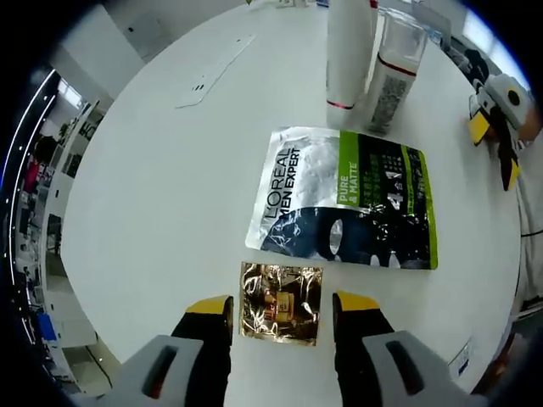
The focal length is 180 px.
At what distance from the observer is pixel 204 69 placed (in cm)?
22.6

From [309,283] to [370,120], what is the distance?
0.142 metres

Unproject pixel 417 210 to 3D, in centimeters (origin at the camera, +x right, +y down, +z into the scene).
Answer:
(11.2, -0.3, 11.5)

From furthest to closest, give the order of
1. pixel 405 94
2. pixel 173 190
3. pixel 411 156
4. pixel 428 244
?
pixel 173 190 → pixel 411 156 → pixel 428 244 → pixel 405 94

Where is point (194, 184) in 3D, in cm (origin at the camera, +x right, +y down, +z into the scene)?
(-8.2, -2.9, 15.8)

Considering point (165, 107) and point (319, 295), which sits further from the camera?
point (165, 107)

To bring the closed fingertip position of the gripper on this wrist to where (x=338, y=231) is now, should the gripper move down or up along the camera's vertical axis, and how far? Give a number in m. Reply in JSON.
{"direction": "up", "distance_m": 0.038}

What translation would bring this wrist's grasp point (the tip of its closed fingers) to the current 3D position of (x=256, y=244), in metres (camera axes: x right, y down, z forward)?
(-0.014, -0.028, 0.007)

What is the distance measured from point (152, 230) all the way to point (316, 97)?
22.8cm

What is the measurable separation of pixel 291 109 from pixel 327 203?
0.357 feet

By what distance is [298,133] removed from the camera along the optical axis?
0.502 ft

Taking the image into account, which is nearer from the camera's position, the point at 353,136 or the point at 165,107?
the point at 353,136

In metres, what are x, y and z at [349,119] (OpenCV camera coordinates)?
(0.060, -0.081, 0.129)

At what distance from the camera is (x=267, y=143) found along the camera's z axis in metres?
0.155

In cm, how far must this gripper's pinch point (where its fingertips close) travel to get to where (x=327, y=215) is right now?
6.2

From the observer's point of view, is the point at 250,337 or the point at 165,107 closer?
the point at 250,337

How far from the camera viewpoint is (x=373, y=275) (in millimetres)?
115

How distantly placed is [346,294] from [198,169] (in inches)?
6.54

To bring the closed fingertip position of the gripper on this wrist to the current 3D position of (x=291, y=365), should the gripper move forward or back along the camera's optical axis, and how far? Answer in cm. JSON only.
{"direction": "back", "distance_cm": 1.9}

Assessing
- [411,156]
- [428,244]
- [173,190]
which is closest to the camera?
[428,244]

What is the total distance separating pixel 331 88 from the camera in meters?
0.105

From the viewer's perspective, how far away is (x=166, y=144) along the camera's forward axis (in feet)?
0.598

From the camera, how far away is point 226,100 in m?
0.183

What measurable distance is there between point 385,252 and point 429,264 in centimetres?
4.6

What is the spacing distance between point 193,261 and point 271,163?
0.356 ft

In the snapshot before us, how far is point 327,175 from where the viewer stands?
13.8 cm

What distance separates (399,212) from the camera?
0.117 metres
